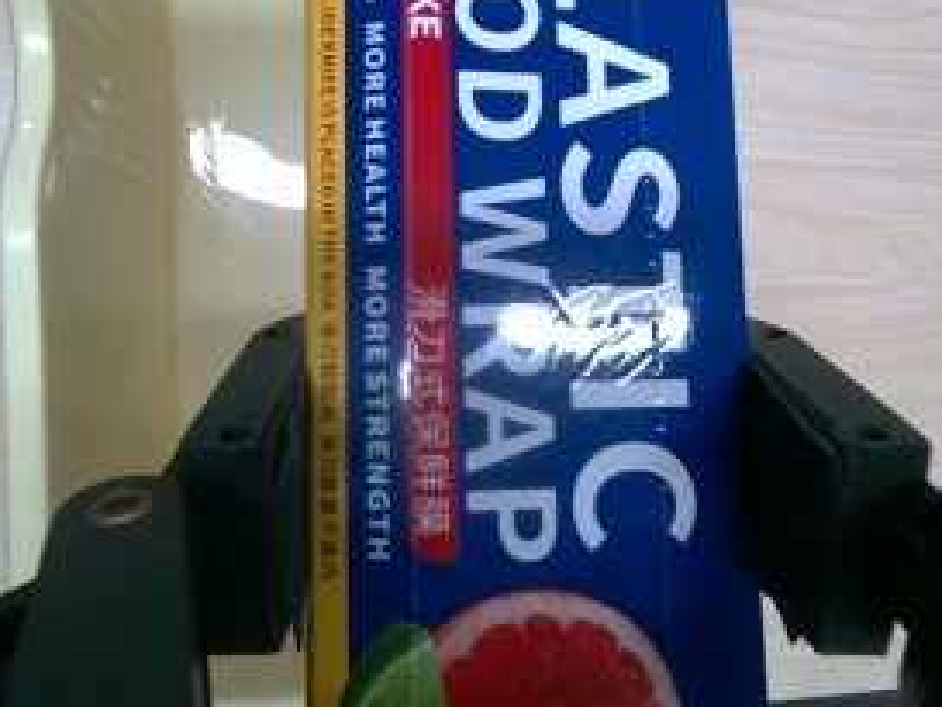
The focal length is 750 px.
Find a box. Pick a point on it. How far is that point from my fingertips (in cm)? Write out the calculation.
Where the fingertips would meet: pixel (509, 363), depth ≈ 11.2 cm
Box: pixel (536, 594), depth ≈ 8.3 cm
Ahead = object depth - fingertip depth = 8.3 - 11.2 = -2.9 cm
Right of the fingertips ≈ 0.0 cm
Down from the fingertips ≈ 2.4 cm
Straight-line distance = √(ahead² + right² + down²) = √((-2.9)² + 0.0² + 2.4²) = 3.8 cm
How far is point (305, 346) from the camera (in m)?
0.090
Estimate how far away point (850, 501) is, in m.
0.072
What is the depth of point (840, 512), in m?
0.072
